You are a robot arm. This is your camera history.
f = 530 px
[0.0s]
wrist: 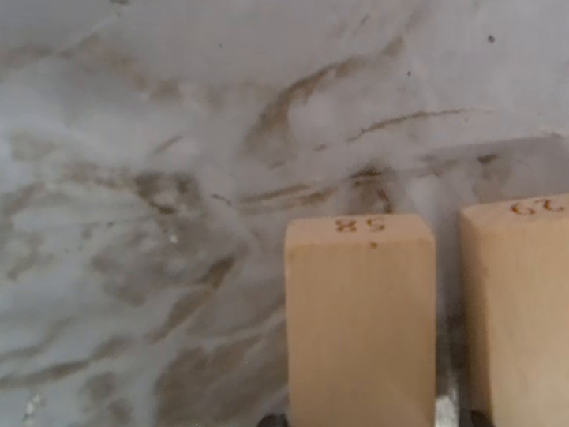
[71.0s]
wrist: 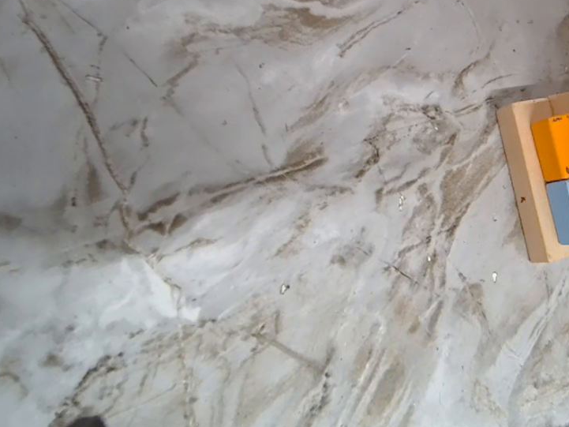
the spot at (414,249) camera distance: 24.4 centimeters
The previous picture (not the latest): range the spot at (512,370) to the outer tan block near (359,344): 2.7 centimeters
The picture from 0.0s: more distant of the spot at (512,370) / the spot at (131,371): the spot at (131,371)
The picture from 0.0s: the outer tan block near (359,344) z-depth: 8.9 centimeters
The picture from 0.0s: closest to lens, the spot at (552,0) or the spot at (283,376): the spot at (552,0)
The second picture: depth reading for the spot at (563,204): 23.7 centimeters
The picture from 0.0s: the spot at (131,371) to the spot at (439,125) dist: 7.1 centimeters
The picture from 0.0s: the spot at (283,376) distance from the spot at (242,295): 1.7 centimeters
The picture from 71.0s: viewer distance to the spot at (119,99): 22.2 centimeters
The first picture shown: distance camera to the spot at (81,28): 9.5 centimeters
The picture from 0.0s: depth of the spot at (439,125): 9.5 centimeters
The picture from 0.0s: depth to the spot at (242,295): 10.6 centimeters
